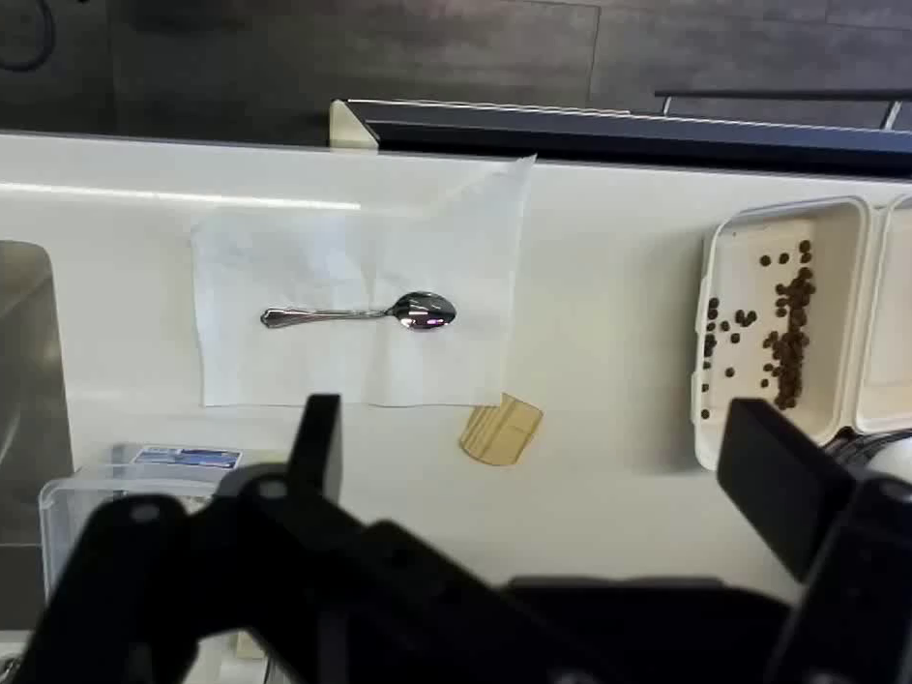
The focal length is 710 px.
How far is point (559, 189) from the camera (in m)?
0.605
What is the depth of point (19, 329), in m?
0.613
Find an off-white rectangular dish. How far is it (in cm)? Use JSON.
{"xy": [830, 300], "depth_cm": 63.5}
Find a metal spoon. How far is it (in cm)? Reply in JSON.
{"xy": [417, 310], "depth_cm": 62.5}
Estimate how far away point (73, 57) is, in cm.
131.0
